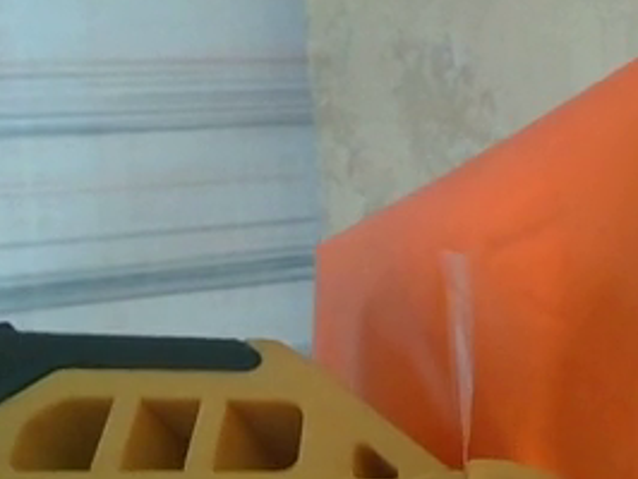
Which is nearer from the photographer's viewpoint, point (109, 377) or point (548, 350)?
point (548, 350)

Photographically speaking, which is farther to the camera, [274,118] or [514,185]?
[274,118]

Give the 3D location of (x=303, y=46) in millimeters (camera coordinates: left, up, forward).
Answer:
(11, 144, 705)

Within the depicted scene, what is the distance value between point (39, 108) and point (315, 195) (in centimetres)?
19.7

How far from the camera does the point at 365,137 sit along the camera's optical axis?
0.572 metres

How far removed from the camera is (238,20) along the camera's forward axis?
693 millimetres

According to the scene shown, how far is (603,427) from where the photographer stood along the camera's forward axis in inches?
3.52

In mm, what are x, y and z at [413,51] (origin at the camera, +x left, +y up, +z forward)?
(-50, 99, 490)

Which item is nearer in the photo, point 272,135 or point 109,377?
point 109,377

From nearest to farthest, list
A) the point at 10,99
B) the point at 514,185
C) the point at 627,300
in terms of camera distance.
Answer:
the point at 627,300, the point at 514,185, the point at 10,99

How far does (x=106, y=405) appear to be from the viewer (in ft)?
0.413

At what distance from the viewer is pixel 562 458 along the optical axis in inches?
3.77

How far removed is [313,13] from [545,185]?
0.567 metres

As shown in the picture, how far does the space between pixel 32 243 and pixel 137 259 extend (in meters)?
0.068

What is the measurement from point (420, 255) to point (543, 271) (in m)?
0.035

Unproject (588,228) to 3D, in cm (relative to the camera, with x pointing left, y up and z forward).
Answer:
(-2.7, 0.1, 9.2)

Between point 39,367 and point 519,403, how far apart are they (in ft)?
0.208

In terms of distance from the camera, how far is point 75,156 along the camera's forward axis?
66.8 cm

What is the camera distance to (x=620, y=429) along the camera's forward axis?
8.7cm

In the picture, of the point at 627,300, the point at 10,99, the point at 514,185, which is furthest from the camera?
the point at 10,99

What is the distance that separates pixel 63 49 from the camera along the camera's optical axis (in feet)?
2.169

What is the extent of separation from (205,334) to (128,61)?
0.199 m

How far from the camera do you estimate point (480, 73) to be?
1.384ft
